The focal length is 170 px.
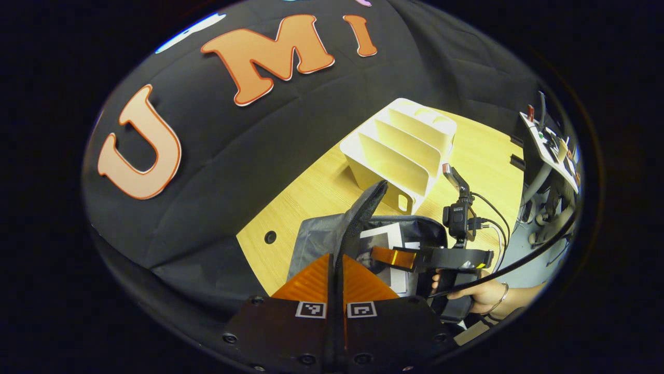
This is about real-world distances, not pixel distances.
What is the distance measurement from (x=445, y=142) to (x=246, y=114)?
582 millimetres

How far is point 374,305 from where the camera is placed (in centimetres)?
6.3

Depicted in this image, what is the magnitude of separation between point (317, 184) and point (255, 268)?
16.71 inches

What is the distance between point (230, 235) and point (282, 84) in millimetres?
651

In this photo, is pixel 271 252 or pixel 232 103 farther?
pixel 271 252

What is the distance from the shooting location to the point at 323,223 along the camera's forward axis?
1.562ft

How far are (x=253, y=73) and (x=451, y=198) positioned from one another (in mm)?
693

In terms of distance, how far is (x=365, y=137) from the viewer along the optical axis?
0.435 meters

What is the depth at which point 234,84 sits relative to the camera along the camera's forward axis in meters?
0.282

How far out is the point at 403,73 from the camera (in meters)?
0.640

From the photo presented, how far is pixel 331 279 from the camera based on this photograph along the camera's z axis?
9.9cm

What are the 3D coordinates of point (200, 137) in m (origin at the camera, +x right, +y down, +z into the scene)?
(-0.332, -0.150, 0.305)

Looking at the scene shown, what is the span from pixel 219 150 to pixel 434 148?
58.4cm

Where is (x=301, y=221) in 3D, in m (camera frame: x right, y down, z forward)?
(-0.101, 0.120, 0.546)

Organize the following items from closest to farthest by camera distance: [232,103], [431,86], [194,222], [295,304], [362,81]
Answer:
[295,304]
[232,103]
[194,222]
[362,81]
[431,86]

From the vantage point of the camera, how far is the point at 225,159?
0.399 metres

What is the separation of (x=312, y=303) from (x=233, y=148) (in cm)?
46.7

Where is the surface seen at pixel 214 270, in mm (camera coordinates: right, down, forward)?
(-538, 425, 537)

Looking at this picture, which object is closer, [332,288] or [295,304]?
[295,304]

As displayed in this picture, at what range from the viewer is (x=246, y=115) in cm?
36.4

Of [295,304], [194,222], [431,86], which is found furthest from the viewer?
[431,86]

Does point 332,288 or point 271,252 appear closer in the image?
point 332,288

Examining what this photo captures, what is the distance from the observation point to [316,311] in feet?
0.197
